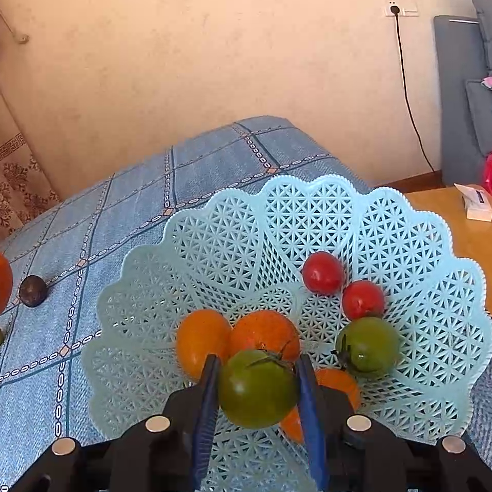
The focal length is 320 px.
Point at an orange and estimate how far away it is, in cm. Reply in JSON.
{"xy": [203, 335], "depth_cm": 17.3}
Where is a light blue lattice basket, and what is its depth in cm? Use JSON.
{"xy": [231, 257], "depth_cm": 23.5}
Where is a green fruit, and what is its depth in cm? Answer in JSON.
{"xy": [257, 386], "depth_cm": 10.3}
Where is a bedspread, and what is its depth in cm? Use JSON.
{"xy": [26, 402], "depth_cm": 22.5}
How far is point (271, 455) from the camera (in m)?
0.137
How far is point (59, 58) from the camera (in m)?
0.732
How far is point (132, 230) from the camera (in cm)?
34.6
